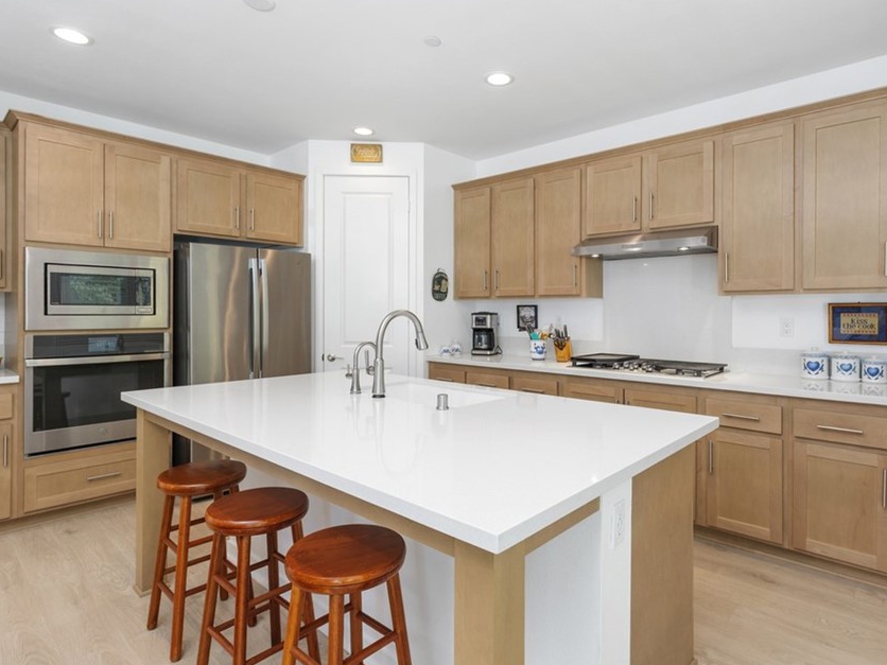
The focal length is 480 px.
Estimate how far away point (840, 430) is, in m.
2.23
